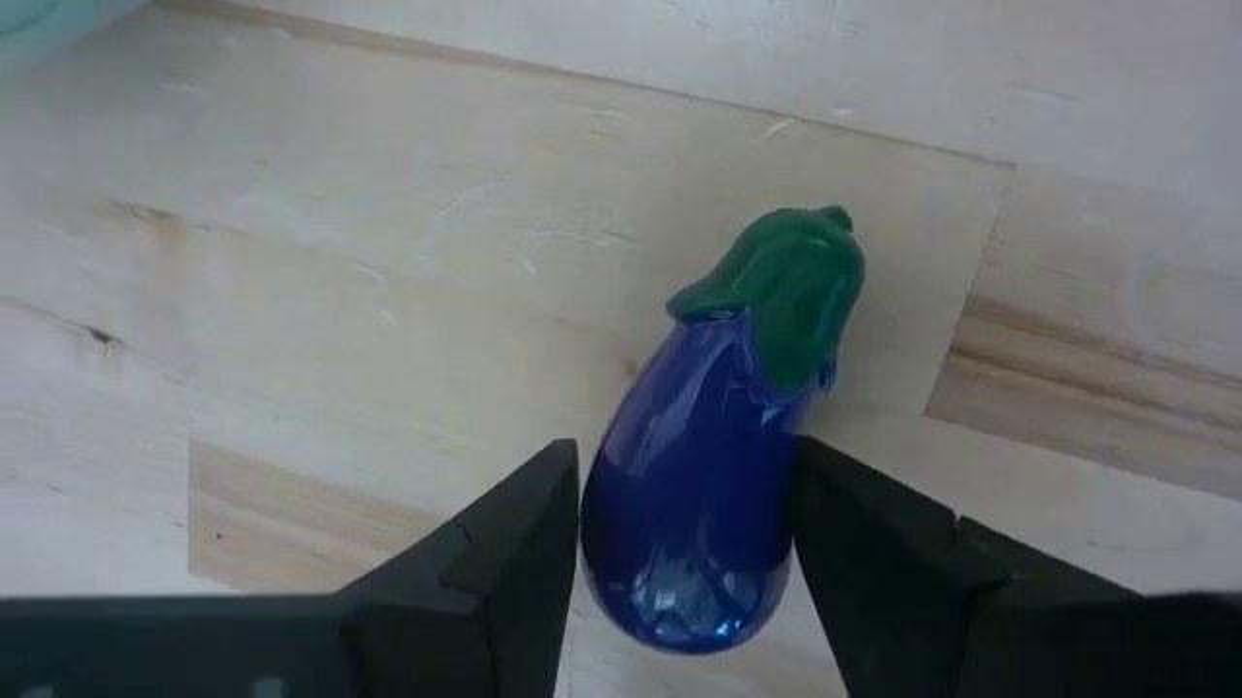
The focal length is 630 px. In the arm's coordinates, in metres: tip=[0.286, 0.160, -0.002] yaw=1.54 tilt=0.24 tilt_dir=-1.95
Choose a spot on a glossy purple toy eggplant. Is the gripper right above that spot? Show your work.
Glossy purple toy eggplant: at (687, 483)
Where the gripper would land: (683, 461)
Offset right in the picture: about 0.003 m
Offset up in the picture: about 0.005 m (as if seen from straight overhead; perspective puts the point's pixel below the landing spot)
Picture right, in the arm's axes = (cos(yaw), sin(yaw)) = (cos(1.54), sin(1.54)) = (0.031, 1.000)
Picture up, in the arm's axes = (-sin(yaw), cos(yaw)) = (-1.000, 0.031)
Move = offset right * picture right + offset up * picture up = 0.003 * (0.031, 1.000) + 0.005 * (-1.000, 0.031) = (-0.005, 0.003) m
Target = tip + move = (0.286, 0.160) + (-0.005, 0.003) = (0.281, 0.163) m
Distance to move = sqrt((-0.005)^2 + 0.003^2) = 0.006 m
Lined up (within 0.02 m)? 0.006 < 0.02, so yes
